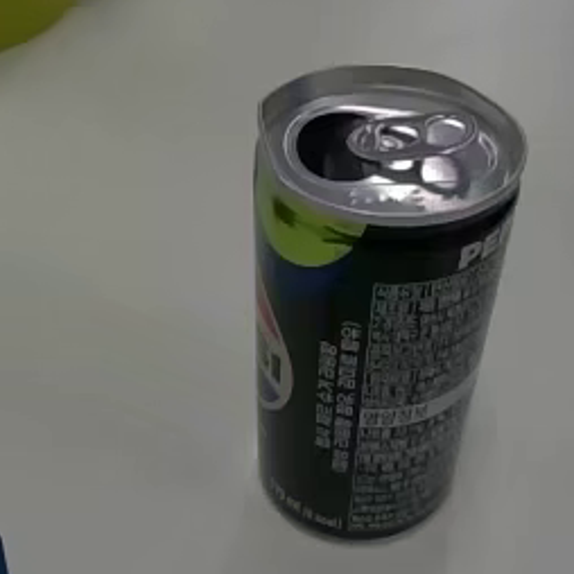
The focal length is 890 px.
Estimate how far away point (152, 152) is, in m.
0.34
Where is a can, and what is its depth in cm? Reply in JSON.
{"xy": [380, 233], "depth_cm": 15.4}
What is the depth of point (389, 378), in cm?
17.9
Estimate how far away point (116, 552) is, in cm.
21.9
